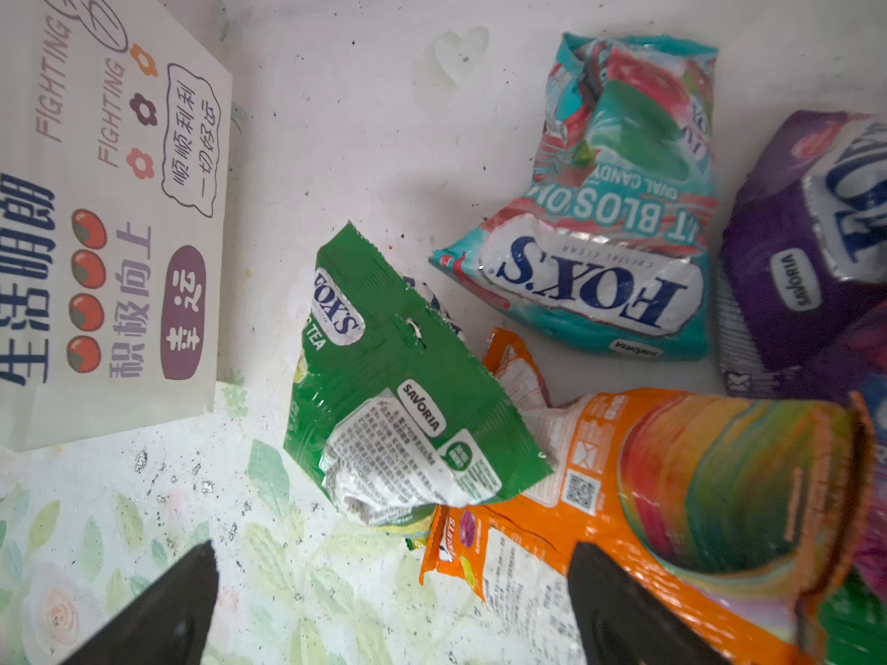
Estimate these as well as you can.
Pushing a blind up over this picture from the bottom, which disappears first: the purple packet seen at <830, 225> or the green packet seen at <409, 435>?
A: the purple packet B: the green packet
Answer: B
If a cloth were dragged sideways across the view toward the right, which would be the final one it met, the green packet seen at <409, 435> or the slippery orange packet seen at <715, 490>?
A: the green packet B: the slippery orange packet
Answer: B
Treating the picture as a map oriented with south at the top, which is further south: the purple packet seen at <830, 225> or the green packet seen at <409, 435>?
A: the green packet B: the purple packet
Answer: B
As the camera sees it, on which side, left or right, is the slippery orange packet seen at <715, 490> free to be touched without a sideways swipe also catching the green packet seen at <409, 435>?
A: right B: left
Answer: A
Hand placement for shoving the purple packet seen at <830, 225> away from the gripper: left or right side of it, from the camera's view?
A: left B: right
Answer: A
